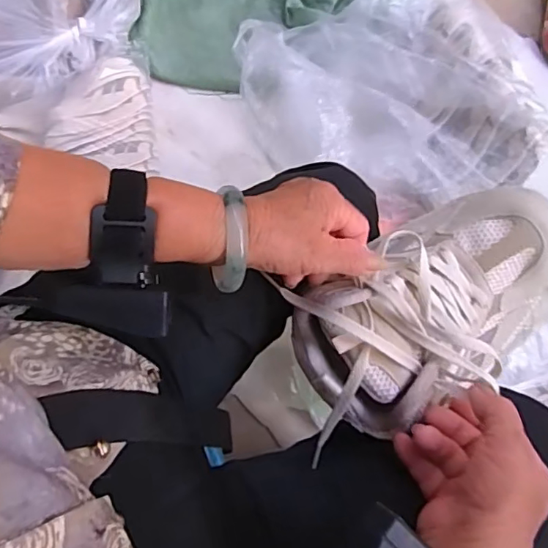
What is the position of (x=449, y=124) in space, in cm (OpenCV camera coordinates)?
(26.7, -23.4, 81.0)

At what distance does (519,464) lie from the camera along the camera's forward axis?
0.32 metres

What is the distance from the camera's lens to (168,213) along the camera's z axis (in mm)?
294

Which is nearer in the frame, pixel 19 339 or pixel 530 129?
pixel 19 339

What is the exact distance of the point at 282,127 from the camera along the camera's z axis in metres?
0.75

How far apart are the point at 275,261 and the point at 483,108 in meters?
0.60

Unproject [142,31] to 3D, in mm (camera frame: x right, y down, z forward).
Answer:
(-240, -446, 909)

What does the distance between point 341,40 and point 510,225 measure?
0.54 meters

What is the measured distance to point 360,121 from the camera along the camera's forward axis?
2.439ft

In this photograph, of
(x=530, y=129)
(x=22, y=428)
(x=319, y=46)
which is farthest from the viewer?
(x=319, y=46)

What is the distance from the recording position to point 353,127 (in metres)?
0.75

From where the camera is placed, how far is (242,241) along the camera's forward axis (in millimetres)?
311

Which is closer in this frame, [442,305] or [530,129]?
[442,305]

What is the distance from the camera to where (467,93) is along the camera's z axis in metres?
0.78

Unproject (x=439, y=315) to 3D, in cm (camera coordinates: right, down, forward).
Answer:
(11.2, 2.5, 37.7)

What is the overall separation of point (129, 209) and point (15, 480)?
0.15 metres

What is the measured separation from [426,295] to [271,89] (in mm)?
472

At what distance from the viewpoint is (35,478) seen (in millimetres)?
200

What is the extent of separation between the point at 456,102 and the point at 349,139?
0.584ft

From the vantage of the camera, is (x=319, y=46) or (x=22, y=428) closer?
(x=22, y=428)

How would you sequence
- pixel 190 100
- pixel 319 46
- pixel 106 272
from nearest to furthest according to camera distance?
pixel 106 272 → pixel 319 46 → pixel 190 100

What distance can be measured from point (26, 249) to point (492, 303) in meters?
0.32

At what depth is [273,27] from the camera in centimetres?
83.4
